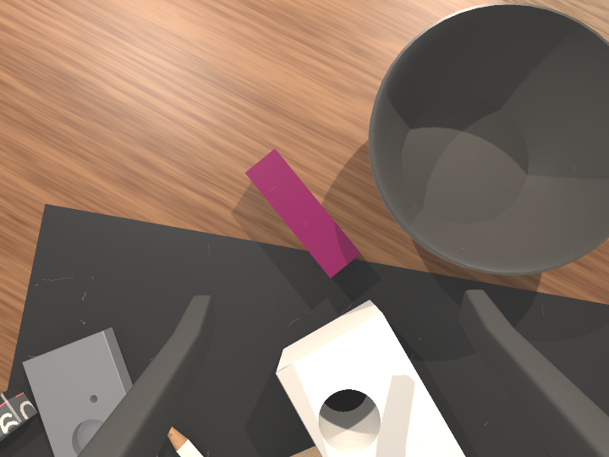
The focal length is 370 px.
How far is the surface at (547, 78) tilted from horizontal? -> 59°
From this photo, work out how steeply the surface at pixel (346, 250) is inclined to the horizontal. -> 0°
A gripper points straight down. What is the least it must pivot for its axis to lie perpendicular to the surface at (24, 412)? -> 90°
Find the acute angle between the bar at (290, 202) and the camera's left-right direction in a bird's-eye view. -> 51°
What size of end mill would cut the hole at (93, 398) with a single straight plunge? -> 0.4 cm
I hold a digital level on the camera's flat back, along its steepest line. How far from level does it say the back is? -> 3°
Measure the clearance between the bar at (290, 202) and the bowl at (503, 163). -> 2.6 cm
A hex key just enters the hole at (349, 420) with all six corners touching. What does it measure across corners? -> 2.9 cm
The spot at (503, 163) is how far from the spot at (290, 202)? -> 12.6 cm
